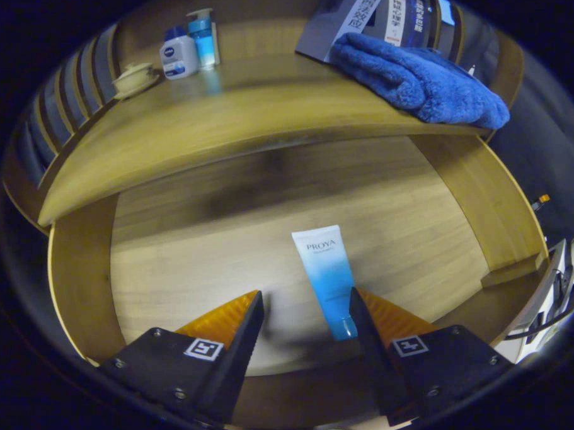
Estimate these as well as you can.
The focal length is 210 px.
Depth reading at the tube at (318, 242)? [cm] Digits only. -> 21.2
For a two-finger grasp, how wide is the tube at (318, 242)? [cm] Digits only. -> 4.1
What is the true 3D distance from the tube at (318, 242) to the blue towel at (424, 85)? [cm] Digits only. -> 19.6
